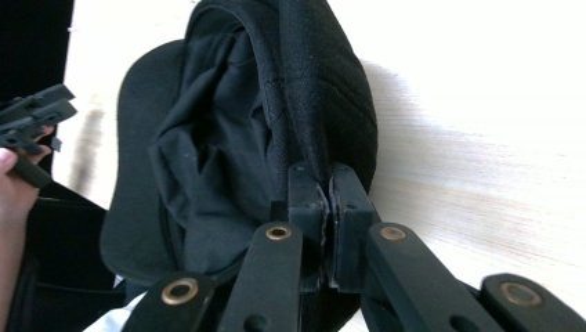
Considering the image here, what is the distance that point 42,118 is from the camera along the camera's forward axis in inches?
16.20

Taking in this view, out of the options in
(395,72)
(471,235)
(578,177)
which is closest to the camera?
(578,177)

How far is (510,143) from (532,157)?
11mm

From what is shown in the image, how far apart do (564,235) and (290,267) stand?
14.3 cm

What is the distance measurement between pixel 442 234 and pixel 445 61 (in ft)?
0.31

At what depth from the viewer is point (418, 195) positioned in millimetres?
171

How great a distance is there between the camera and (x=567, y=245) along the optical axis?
0.437ft

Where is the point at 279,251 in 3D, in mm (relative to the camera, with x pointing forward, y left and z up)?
(66, 3, -19)

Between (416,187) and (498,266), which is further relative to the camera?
(416,187)

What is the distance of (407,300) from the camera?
0.05 m

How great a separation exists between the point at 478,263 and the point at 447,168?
0.05m

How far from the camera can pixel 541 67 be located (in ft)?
0.46

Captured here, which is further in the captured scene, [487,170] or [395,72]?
[395,72]

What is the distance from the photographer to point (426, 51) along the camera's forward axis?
17.2 centimetres

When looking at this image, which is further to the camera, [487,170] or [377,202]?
[377,202]

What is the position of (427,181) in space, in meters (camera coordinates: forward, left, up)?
(0.169, -0.076, -0.009)

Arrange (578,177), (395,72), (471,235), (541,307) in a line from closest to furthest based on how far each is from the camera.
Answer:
1. (541,307)
2. (578,177)
3. (471,235)
4. (395,72)

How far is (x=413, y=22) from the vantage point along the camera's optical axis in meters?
0.18

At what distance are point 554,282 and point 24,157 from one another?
0.58m

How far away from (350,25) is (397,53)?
0.04 meters

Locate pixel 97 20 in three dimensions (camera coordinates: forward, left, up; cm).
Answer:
(46.7, 30.6, 22.8)

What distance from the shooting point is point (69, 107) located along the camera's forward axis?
43.0 cm

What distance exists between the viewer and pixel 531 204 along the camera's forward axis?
0.462 ft
